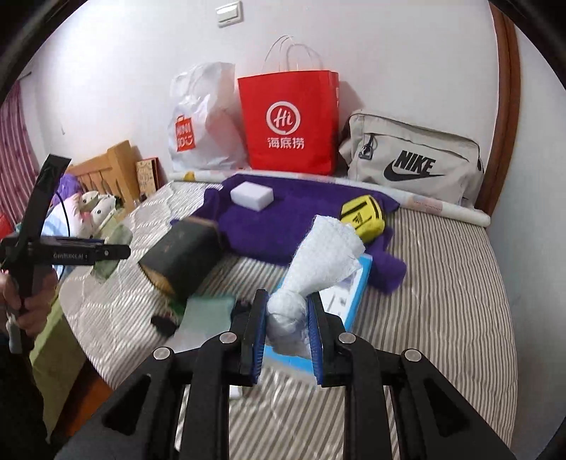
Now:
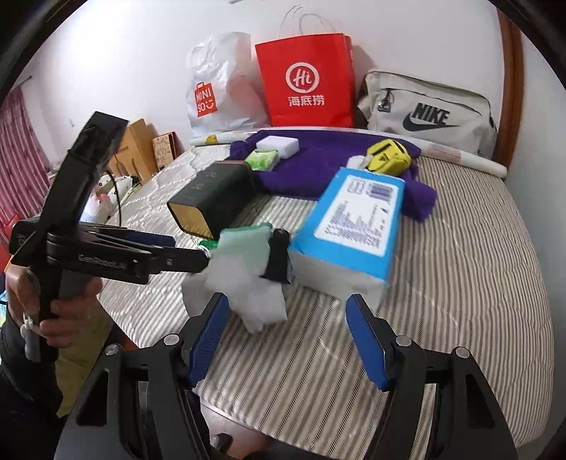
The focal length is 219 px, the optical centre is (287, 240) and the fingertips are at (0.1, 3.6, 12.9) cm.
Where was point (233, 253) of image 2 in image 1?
[197, 323]
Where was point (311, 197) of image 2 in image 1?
[279, 261]
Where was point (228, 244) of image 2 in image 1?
[193, 313]
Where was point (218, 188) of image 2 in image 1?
[184, 252]
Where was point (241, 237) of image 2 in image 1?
[205, 308]
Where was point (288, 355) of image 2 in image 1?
[244, 423]
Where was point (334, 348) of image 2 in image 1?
[285, 420]
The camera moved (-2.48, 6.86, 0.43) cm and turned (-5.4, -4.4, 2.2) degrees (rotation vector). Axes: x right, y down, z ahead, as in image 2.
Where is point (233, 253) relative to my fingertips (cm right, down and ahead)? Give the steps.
Same point in image 1: (197, 323)
Lens distortion: too large to triangulate
Depth ≈ 24.0 cm
Right of the camera ≈ -6.1 cm
Down from the camera ≈ 1.4 cm
From the fingertips = (right, down, depth) - fingertips = (-6.1, 1.4, 24.0) - (0.1, 3.6, 12.9) = (-6.2, -2.2, 11.1) cm
Would closing now pinch that exact spot? no
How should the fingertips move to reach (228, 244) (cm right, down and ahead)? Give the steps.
Same point in image 1: (193, 313)
Lens distortion: too large to triangulate
Depth ≈ 25.4 cm
Right of the camera ≈ -7.1 cm
Down from the camera ≈ 0.4 cm
From the fingertips = (right, down, depth) - fingertips = (-7.1, 0.4, 25.4) - (0.1, 3.6, 12.9) = (-7.2, -3.2, 12.5) cm
Would closing now pinch that exact spot? no
